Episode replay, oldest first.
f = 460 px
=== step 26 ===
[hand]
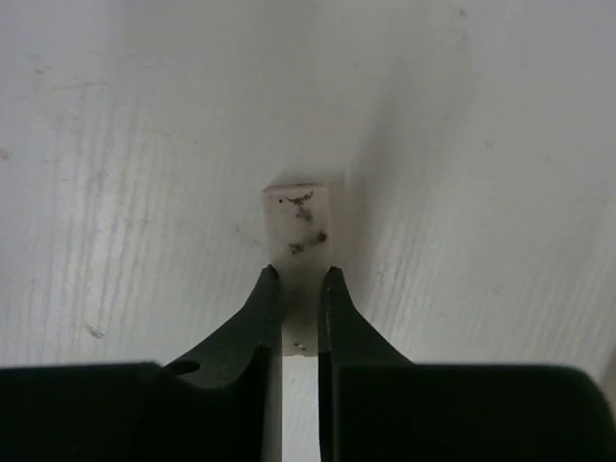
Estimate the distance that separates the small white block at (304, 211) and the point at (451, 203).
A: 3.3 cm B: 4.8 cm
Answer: B: 4.8 cm
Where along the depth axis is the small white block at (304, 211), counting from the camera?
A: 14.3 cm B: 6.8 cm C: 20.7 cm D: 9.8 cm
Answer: A: 14.3 cm
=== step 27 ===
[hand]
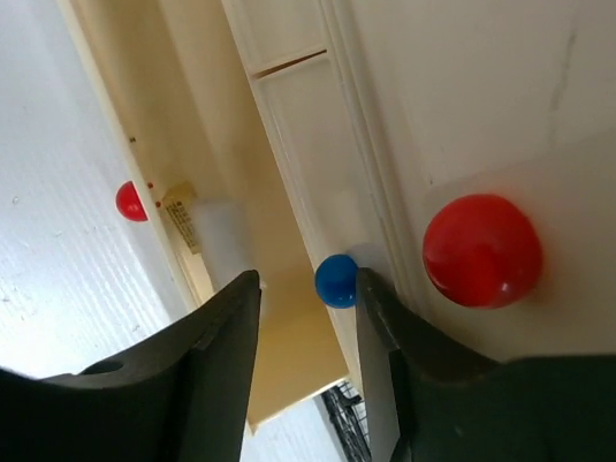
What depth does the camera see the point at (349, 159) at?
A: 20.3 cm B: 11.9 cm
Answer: B: 11.9 cm
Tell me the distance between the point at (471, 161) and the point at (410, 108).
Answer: 1.7 cm
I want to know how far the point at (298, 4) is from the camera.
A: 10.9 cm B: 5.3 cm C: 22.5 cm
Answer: A: 10.9 cm
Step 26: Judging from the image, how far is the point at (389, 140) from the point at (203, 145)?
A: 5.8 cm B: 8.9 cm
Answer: A: 5.8 cm
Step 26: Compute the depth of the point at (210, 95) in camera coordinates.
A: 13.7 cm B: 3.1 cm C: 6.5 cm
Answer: A: 13.7 cm
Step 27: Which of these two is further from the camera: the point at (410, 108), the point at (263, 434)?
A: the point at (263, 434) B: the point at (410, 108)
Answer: A: the point at (263, 434)
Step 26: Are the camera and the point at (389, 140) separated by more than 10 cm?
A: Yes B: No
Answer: A: Yes
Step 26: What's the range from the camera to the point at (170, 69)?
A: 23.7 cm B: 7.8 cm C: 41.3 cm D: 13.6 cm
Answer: D: 13.6 cm
